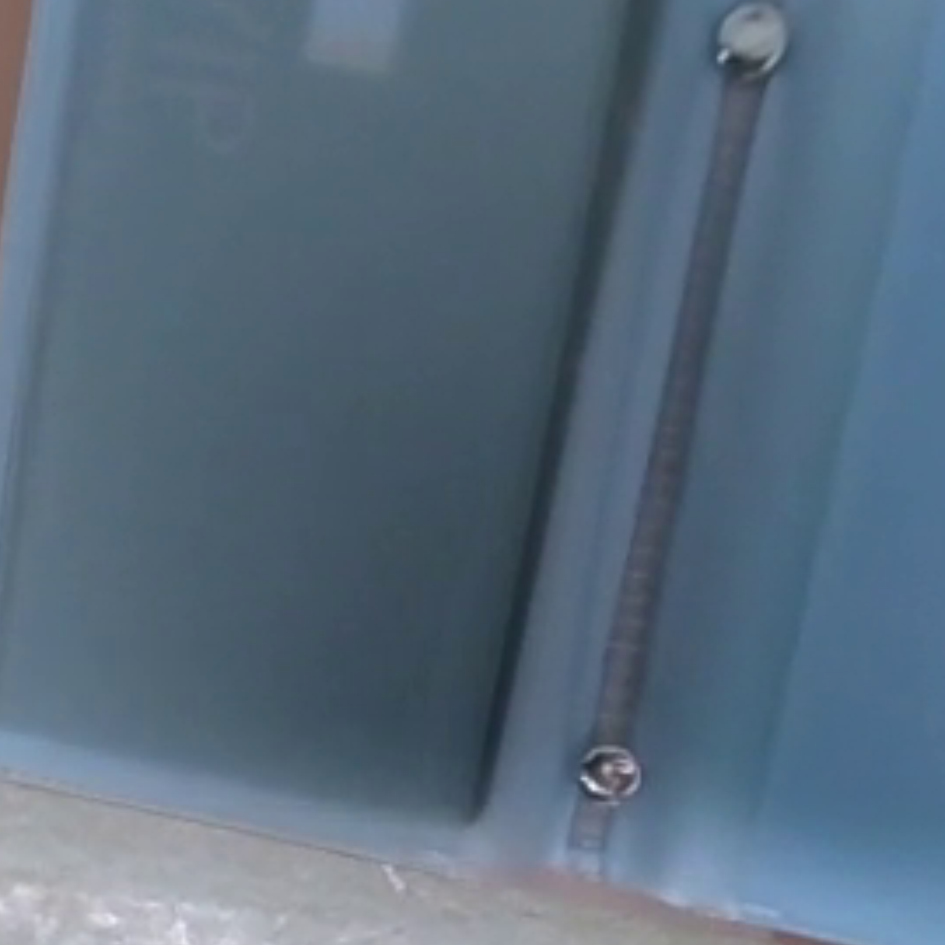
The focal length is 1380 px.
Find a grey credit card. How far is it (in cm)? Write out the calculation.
Location: (348, 110)
Edges: (39, 296), (563, 385)
Span in the image = √((563 - 39)² + (385 - 296)²) = 532 px
Physical span ≈ 5.3 cm
Depth = focal length × physical span / span in the image = 1380 × 5.3 / 532 = 13.7 cm
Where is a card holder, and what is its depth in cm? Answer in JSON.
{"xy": [495, 425], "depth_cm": 13.4}
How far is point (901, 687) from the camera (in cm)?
13.4
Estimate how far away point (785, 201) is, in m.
0.131
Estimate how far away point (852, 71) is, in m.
0.129
